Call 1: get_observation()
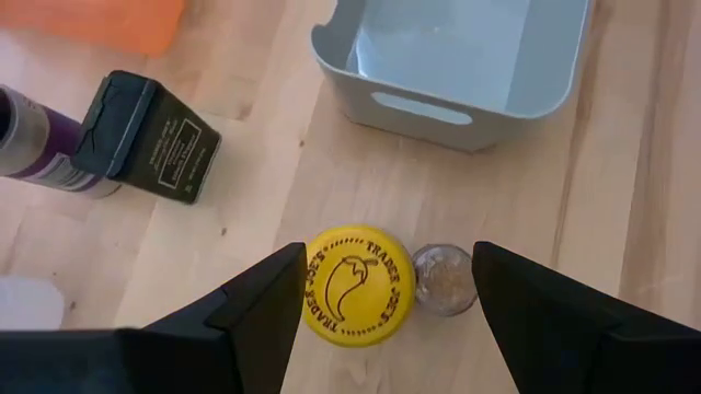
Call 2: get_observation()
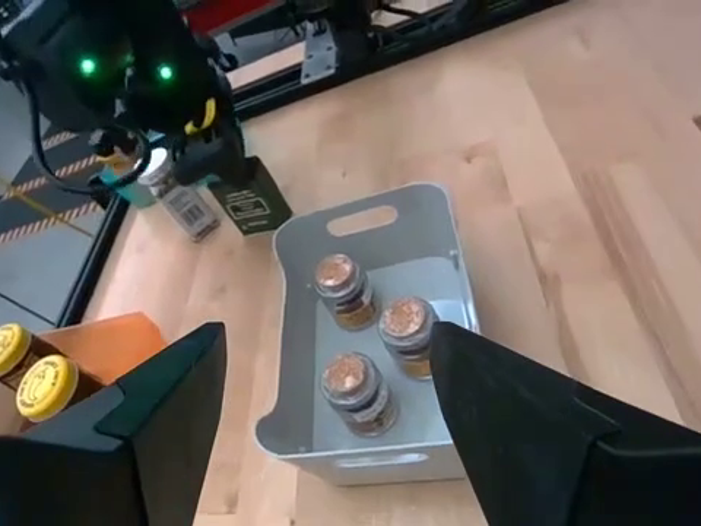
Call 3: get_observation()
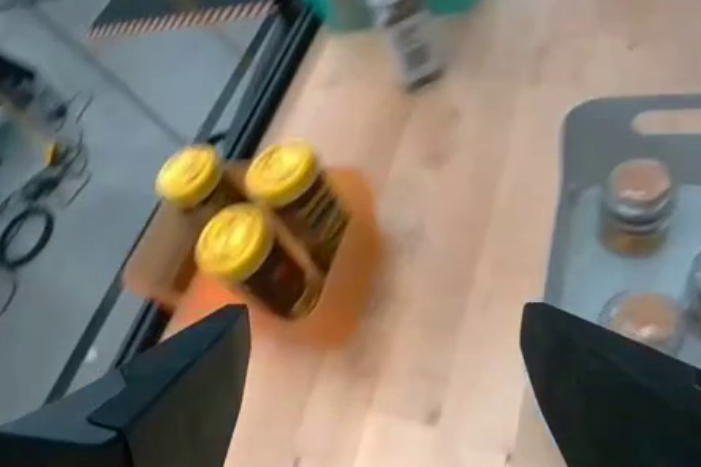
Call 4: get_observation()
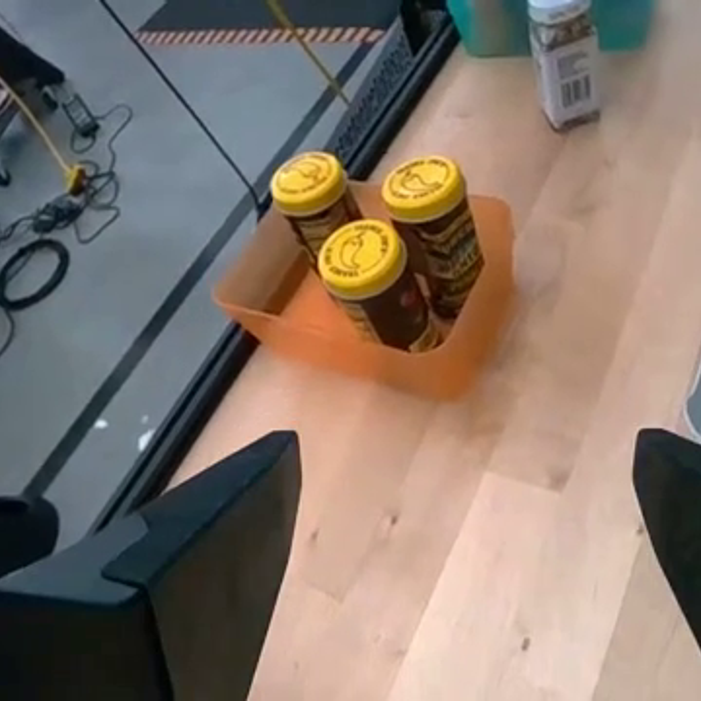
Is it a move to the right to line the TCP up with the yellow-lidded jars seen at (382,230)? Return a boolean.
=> False
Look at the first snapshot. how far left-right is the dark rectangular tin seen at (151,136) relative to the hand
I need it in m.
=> 0.119 left
